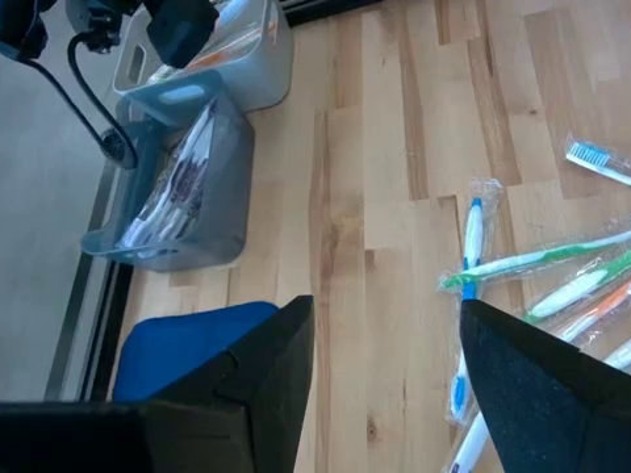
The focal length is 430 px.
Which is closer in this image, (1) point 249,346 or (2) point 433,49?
(1) point 249,346

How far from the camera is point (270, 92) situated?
49.2cm

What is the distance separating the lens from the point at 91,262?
1769 millimetres

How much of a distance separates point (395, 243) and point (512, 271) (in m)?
0.103

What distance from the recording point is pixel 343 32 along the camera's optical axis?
1.688ft

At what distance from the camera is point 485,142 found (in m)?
0.387

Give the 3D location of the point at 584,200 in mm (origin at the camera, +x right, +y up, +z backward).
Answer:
(221, 30, -332)

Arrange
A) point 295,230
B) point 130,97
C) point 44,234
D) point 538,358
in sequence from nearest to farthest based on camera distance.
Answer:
1. point 538,358
2. point 295,230
3. point 130,97
4. point 44,234

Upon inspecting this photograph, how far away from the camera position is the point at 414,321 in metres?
0.350

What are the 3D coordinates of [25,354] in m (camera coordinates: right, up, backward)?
(-1.111, -0.454, -1.713)

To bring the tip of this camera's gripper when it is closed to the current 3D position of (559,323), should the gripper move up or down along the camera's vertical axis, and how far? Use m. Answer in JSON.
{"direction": "down", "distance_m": 0.045}

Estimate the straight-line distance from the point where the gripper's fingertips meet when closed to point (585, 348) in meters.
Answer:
0.260

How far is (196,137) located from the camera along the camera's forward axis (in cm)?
46.2

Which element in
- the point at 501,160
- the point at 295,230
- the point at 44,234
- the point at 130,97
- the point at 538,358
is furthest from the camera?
the point at 44,234

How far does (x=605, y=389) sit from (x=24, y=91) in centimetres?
302.2

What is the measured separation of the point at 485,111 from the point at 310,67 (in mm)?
219

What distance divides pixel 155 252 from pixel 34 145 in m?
2.259

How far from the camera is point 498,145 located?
0.381 m

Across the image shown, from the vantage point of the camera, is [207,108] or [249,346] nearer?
[249,346]

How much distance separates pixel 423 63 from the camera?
0.451 metres

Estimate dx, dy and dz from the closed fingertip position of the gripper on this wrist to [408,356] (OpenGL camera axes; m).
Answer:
(0.057, -0.078, -0.232)

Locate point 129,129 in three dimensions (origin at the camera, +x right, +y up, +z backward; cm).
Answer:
(-22.0, 12.7, -52.4)

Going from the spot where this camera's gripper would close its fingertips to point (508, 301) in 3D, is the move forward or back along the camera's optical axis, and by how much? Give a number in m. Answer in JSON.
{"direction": "forward", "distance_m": 0.217}

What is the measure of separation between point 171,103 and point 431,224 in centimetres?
32.9

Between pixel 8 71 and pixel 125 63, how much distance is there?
2691mm

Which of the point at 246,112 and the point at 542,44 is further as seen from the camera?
the point at 246,112

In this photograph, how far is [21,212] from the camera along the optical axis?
2.066 meters
